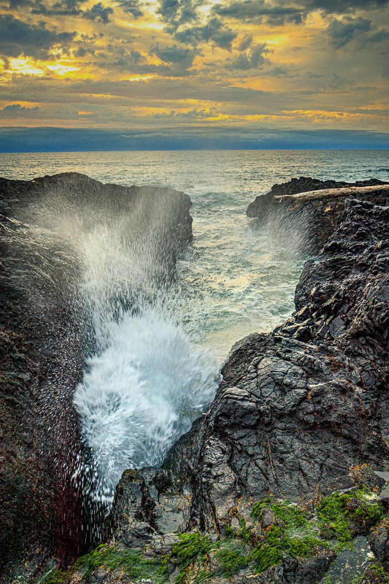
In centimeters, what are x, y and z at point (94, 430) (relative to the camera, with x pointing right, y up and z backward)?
(-135, -186, -430)

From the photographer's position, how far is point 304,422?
328 centimetres

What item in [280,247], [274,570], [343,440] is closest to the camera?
[274,570]

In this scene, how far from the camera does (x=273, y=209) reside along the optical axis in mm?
17984

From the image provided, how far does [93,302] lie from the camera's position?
6863 mm

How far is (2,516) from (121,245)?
9.47 metres

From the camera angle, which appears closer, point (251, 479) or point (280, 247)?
point (251, 479)

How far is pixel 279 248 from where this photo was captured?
47.7 ft

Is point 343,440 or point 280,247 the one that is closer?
point 343,440

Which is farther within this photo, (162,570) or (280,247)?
(280,247)

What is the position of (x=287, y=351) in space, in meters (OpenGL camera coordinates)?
(1.19, -0.76, -4.10)

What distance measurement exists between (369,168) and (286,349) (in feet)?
231

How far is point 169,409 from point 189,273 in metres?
7.60

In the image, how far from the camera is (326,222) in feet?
40.2

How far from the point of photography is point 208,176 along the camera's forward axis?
4950cm

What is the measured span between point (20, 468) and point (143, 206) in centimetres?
1331

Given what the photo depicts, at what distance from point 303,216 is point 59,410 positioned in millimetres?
12710

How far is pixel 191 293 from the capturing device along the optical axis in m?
10.3

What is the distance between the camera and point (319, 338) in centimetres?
450

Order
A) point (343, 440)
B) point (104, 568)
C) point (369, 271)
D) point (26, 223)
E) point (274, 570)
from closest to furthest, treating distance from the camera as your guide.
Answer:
point (274, 570) < point (104, 568) < point (343, 440) < point (369, 271) < point (26, 223)

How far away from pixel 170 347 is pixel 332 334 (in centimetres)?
336

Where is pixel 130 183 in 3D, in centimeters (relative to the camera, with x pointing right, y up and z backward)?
(-714, 1213, -3603)

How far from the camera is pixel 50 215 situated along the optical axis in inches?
368
